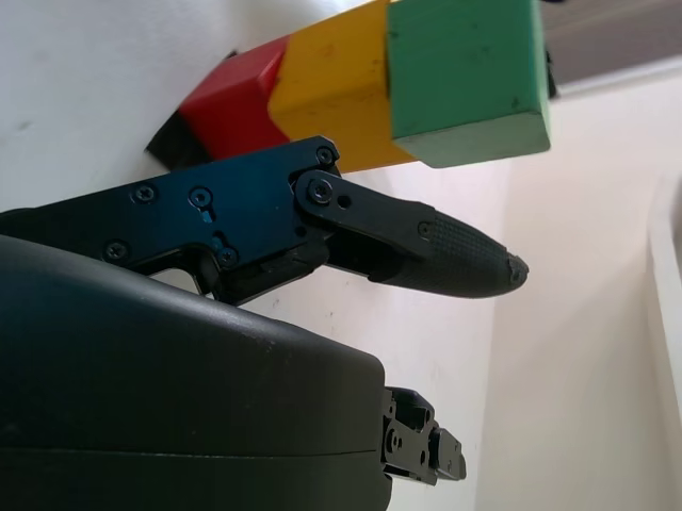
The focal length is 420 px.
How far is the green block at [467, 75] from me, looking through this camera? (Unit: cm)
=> approximately 13.4 cm
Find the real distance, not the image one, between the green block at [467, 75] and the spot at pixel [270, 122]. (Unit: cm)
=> approximately 8.2 cm
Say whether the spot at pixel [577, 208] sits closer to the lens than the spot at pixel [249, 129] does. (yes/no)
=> no
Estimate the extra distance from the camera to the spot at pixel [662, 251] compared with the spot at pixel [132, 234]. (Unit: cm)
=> approximately 49.7 cm
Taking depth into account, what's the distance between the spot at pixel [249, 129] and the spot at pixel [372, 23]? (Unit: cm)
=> approximately 6.6 cm
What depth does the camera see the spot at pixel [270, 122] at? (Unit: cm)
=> approximately 17.5 cm
